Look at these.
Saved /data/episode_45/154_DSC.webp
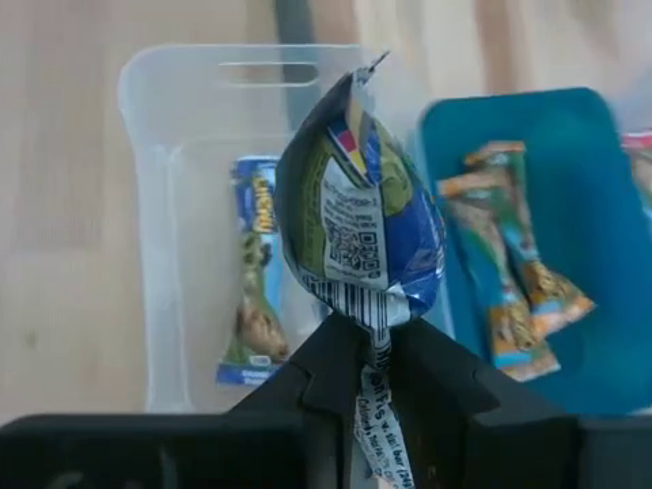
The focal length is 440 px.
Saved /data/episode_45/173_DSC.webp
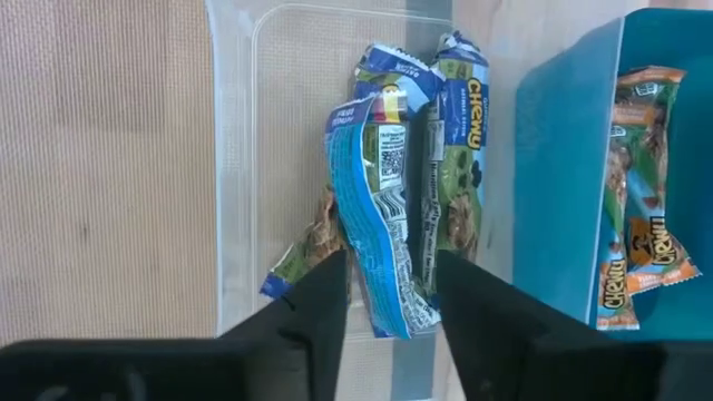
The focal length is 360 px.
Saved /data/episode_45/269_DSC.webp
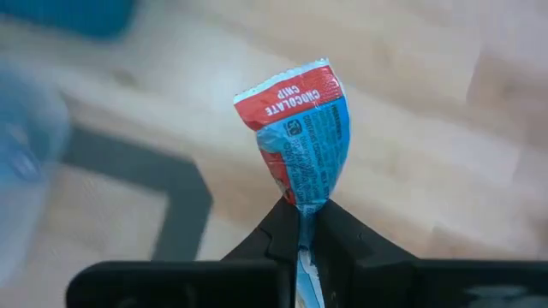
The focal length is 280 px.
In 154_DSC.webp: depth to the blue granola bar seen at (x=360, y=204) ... 9 cm.
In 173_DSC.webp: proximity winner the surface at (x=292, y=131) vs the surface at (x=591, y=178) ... The surface at (x=591, y=178).
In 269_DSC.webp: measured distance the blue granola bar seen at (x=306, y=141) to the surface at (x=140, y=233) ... 14 cm.
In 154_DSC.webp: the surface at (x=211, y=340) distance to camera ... 26 cm.
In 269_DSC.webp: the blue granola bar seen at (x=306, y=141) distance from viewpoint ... 8 cm.
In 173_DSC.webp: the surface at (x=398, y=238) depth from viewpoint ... 17 cm.
